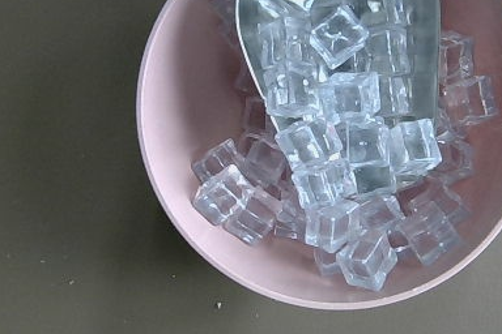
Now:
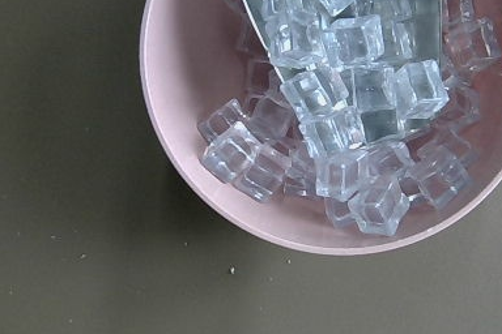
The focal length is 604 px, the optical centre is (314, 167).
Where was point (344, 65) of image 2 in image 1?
[340, 118]
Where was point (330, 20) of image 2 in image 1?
[328, 72]
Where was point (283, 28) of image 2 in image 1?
[280, 77]
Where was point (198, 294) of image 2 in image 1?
[183, 327]
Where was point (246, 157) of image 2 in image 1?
[236, 201]
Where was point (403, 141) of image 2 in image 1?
[394, 195]
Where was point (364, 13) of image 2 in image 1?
[362, 68]
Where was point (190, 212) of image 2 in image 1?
[180, 244]
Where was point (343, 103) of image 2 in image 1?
[336, 156]
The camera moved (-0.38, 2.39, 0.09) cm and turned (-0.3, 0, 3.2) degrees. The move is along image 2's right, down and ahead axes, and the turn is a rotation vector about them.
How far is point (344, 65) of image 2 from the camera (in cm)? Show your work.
In image 1: (340, 118)
Lens distortion: small
Without the rotation = (340, 118) rotated by (0.3, 0, -3.2) degrees = (337, 113)
Disparity in y = 113 - 65 = 48 px
Pixels from centre = 113 - 167 = -54 px
Depth = (focal length * move down - pixels from centre * move ahead) / disparity = (604 * 2.39 - (-54) * 0.09) / 48 = (1443.56 - (-4.86)) / 48 = 1448.42 / 48 = 30.2 cm
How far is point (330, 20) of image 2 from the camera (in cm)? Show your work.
In image 1: (328, 72)
Lens distortion: small
Without the rotation = (328, 72) rotated by (0.3, 0, -3.2) degrees = (323, 68)
Disparity in y = 68 - 20 = 48 px
Pixels from centre = 68 - 167 = -99 px
Depth = (focal length * move down - pixels from centre * move ahead) / disparity = (604 * 2.39 - (-99) * 0.09) / 48 = (1443.56 - (-8.91)) / 48 = 1452.47 / 48 = 30.3 cm
